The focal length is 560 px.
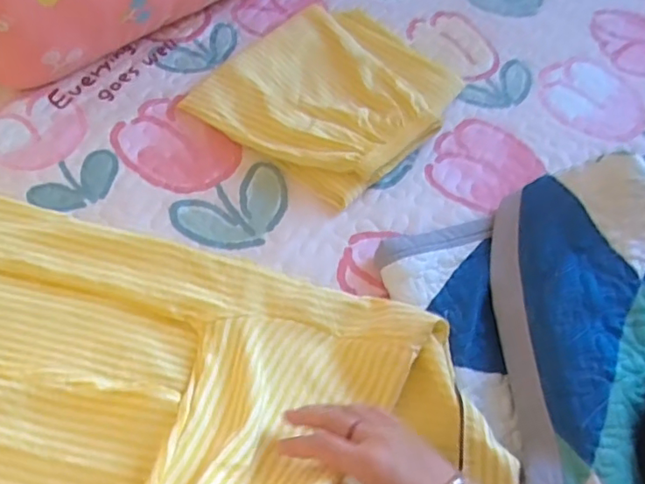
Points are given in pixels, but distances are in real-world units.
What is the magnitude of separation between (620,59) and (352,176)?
465mm

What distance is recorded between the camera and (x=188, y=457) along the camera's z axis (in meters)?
0.425

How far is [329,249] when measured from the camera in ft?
1.990

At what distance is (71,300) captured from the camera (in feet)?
1.719

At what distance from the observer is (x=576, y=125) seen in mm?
743

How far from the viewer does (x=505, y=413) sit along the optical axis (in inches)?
20.67

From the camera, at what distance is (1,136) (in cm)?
63.4

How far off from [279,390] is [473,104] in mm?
463

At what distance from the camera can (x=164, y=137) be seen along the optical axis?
0.658m

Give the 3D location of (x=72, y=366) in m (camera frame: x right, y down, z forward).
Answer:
(-0.223, 0.111, 0.489)

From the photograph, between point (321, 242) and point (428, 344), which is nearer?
point (428, 344)

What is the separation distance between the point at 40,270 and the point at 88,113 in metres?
0.221

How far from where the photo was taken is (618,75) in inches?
31.50

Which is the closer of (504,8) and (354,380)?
(354,380)

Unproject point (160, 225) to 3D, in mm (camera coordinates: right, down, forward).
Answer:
(-174, -18, 597)

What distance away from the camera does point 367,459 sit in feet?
1.279

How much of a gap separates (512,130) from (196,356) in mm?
487

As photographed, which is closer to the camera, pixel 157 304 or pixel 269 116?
pixel 157 304

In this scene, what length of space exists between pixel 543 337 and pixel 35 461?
17.67 inches

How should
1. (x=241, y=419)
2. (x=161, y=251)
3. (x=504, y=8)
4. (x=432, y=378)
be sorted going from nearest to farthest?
(x=241, y=419) → (x=432, y=378) → (x=161, y=251) → (x=504, y=8)

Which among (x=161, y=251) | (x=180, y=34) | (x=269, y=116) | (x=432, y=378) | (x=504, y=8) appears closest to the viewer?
(x=432, y=378)

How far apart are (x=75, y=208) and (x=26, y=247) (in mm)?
67

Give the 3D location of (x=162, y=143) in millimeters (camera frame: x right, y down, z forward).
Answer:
(-189, -116, 655)
